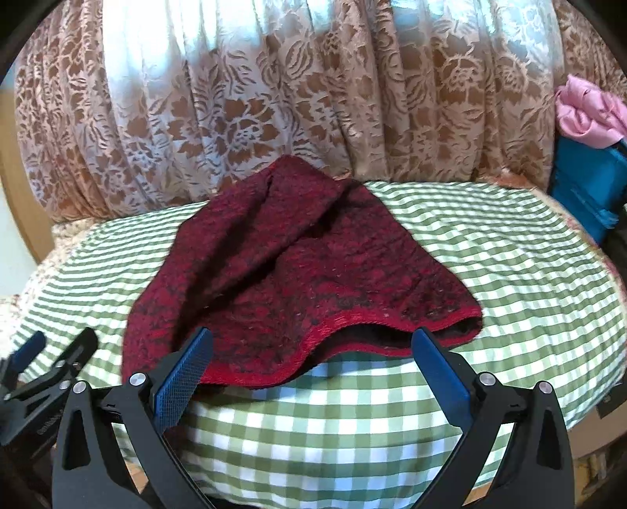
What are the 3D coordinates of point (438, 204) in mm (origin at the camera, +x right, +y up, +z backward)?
(251, 116, -431)

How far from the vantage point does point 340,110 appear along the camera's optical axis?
452 millimetres

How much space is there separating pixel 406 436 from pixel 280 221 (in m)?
0.315

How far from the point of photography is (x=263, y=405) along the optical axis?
186 millimetres

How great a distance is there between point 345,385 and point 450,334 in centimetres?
10.7

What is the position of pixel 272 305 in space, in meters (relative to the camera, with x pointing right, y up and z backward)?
(-0.044, -0.046, -0.253)

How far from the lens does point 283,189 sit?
43.9cm

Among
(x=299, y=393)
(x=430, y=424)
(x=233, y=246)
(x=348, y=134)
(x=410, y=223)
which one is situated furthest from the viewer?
(x=348, y=134)

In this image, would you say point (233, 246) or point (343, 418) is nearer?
point (343, 418)

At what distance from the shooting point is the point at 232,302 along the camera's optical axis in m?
0.258

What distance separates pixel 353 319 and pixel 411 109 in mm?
489

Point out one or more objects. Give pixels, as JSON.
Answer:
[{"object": "blue bin", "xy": [588, 188]}]

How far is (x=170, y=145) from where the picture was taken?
462 millimetres

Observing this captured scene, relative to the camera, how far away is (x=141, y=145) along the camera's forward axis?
1.453 ft

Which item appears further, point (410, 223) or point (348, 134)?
point (348, 134)

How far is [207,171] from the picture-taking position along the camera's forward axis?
53.3 cm

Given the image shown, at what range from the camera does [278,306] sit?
0.239 m

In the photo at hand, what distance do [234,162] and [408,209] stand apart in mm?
429
